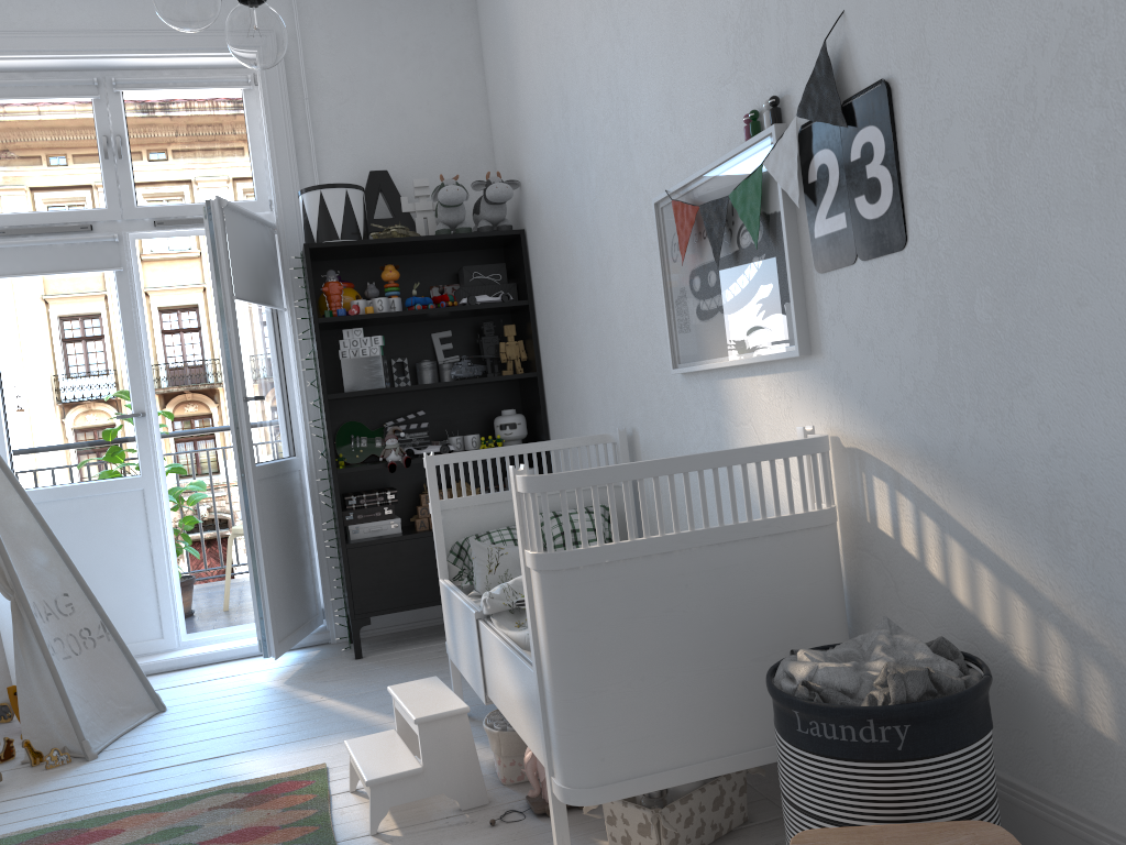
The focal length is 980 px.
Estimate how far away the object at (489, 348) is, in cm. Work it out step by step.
Edge pixels: (486, 321), (494, 375)
True size ≈ 24.0 cm
Size in pixels = √((494 - 486)² + (375 - 321)²) = 55 px
Distance = focal length × true size / size in pixels = 980 × 24.0 / 55 = 427.6 cm
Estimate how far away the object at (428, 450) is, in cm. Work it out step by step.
Edge pixels: (405, 452), (452, 448)
True size ≈ 19.9 cm
Size in pixels = √((452 - 405)² + (452 - 448)²) = 47 px
Distance = focal length × true size / size in pixels = 980 × 19.9 / 47 = 414.9 cm
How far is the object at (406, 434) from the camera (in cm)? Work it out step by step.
Edge pixels: (384, 444), (438, 444)
True size ≈ 23.6 cm
Size in pixels = 438 - 384 = 54 px
Distance = focal length × true size / size in pixels = 980 × 23.6 / 54 = 428.3 cm
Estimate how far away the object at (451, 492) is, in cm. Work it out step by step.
Edge pixels: (410, 520), (471, 483)
True size ≈ 30.9 cm
Size in pixels = √((471 - 410)² + (520 - 483)²) = 71 px
Distance = focal length × true size / size in pixels = 980 × 30.9 / 71 = 426.5 cm
